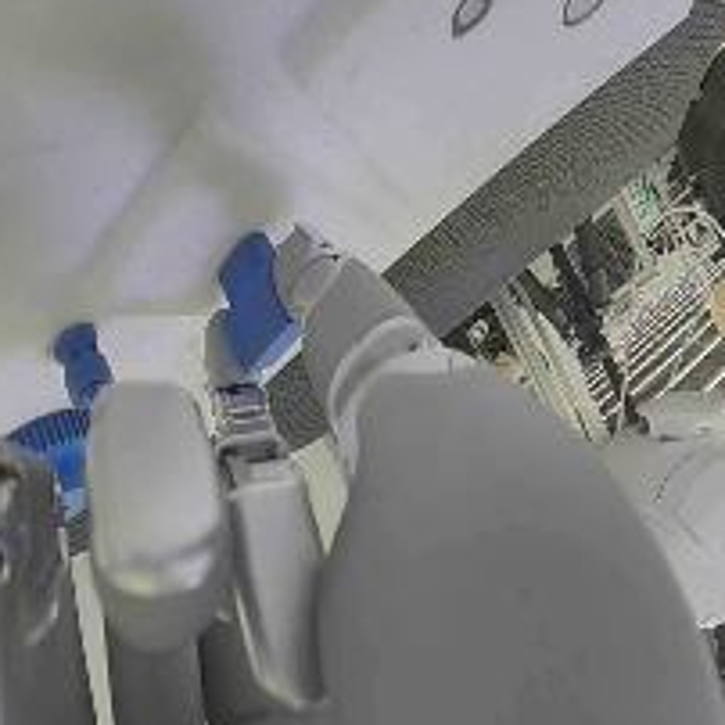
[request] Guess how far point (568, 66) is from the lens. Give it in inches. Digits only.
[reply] 6.6
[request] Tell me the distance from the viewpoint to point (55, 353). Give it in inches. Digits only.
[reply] 4.9
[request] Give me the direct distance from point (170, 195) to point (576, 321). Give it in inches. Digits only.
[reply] 28.7
